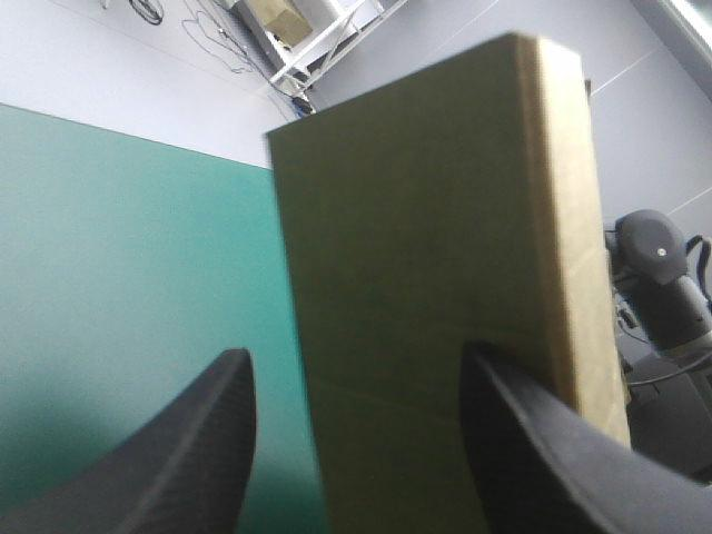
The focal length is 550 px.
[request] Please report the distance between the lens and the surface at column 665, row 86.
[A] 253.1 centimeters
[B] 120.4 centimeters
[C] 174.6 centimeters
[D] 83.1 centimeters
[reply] [C] 174.6 centimeters
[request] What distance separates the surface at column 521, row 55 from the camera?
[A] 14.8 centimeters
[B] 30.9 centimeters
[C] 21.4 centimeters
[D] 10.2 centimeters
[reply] [D] 10.2 centimeters
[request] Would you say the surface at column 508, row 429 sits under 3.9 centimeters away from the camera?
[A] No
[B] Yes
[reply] [A] No
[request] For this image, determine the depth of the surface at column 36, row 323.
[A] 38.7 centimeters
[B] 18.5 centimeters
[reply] [A] 38.7 centimeters
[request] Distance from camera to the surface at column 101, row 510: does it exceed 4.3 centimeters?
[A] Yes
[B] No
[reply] [A] Yes
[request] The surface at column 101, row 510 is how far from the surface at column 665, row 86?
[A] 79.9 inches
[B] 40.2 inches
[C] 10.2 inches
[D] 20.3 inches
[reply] [A] 79.9 inches
